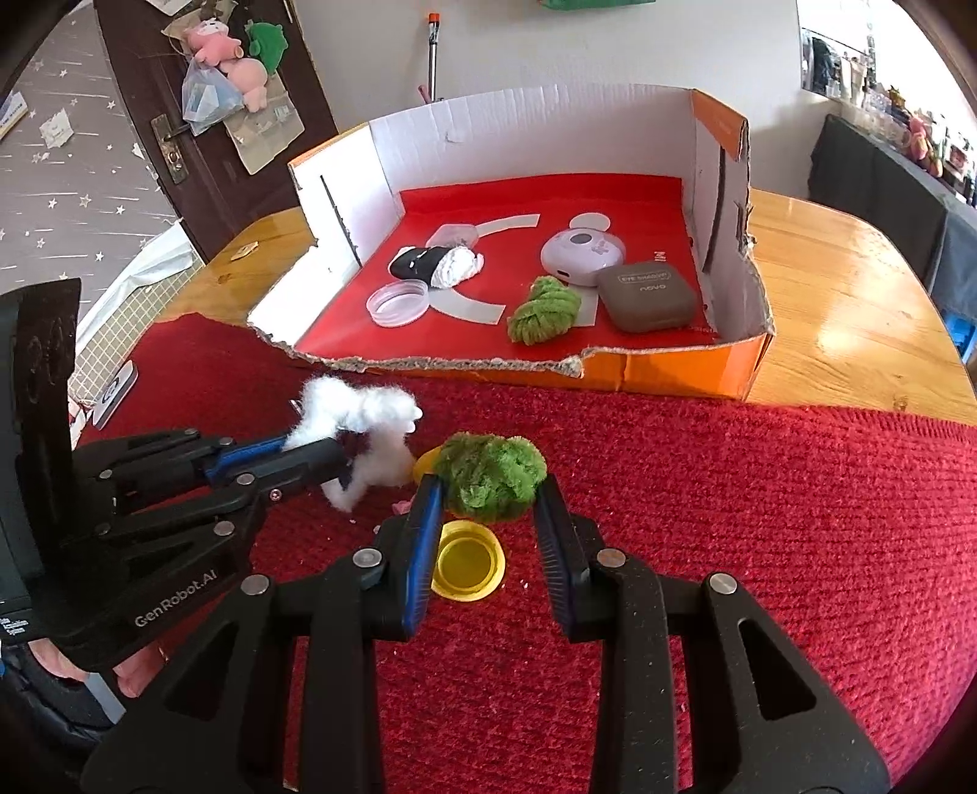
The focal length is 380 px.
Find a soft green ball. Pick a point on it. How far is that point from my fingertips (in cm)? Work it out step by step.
Where the fingertips would meet: at (488, 494), depth: about 12.9 cm
Soft green ball: at (493, 475), depth: about 10.6 cm
Forward = object depth - fingertip depth = 10.6 - 12.9 = -2.3 cm
Right of the fingertips: about 0.1 cm
Down from the fingertips: about -1.2 cm
Total distance = sqrt(forward^2 + right^2 + down^2) = sqrt((-2.3)^2 + 0.1^2 + (-1.2)^2) = 2.6 cm
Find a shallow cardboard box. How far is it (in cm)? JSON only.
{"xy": [351, 180], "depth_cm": 26.7}
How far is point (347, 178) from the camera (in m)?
0.261
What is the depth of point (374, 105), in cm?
112.9
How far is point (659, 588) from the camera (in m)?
0.065
